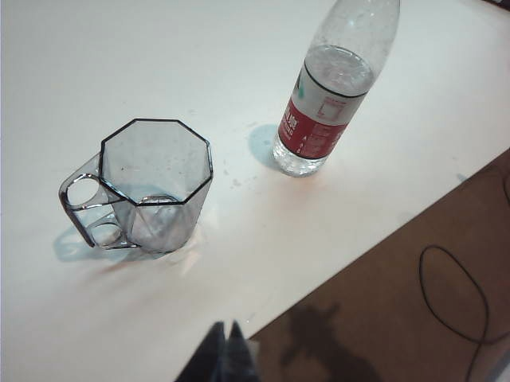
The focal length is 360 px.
[request] Along the approach direction, how far must the gripper still advance to reach the mug at <151, 169>?
[reply] 23.5 centimetres
[request] Distance and direction, both horizontal and vertical, from the gripper's aim to the bottle at <347, 52>?
[reply] 7.4 centimetres right and 3.8 centimetres up
[request] What left-right shift would put the TCP in line with the mug at <151, 169>?
[reply] 9.4 centimetres left
[request] camera to the bottle at <347, 52> distance pls
[reply] 28.3 centimetres
